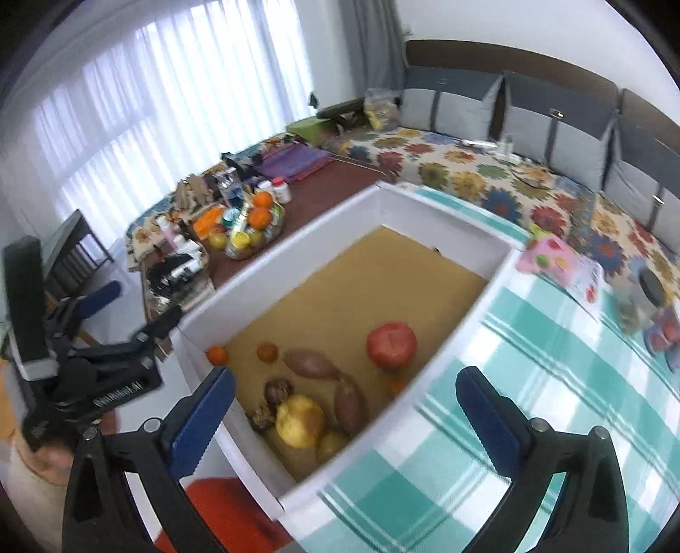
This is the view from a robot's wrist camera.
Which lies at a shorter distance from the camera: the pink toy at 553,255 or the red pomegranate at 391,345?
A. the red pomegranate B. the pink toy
A.
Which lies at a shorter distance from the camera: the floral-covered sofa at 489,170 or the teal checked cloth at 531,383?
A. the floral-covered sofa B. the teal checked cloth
B.
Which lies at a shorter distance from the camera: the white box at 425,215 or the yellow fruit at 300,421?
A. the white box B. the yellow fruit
B.
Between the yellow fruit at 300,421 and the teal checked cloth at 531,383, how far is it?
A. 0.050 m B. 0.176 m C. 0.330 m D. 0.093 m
C.
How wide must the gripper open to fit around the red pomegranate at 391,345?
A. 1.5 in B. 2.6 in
B.
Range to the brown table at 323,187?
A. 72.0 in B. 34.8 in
B.
